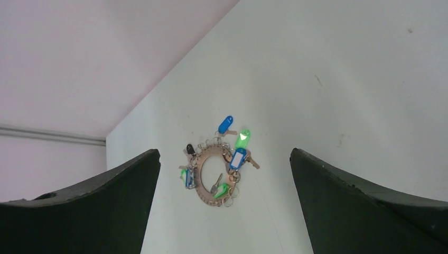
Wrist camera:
the move from the blue tag at (240, 153) to the green key tag at (244, 135) in camera left/right, up/down, forward/back? (in centimetres) 1.1cm to the right / 3.8cm up / 0.9cm forward
Which horizontal direction, as seen in the wrist camera image, should the bare metal key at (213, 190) be moved so it's aligned with the gripper? Right
For the green key tag at (244, 135) to reach the bare metal key, which vertical direction in the image does it need to move? Down
